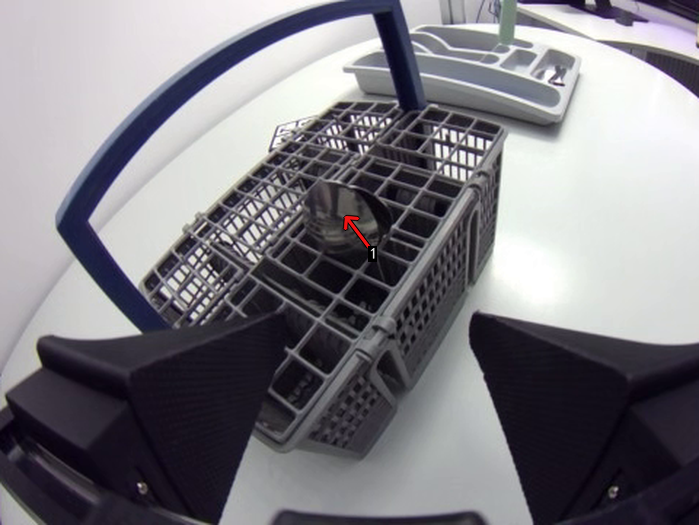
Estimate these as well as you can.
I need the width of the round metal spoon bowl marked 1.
about 3.7 cm
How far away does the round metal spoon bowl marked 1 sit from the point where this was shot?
about 14.3 cm
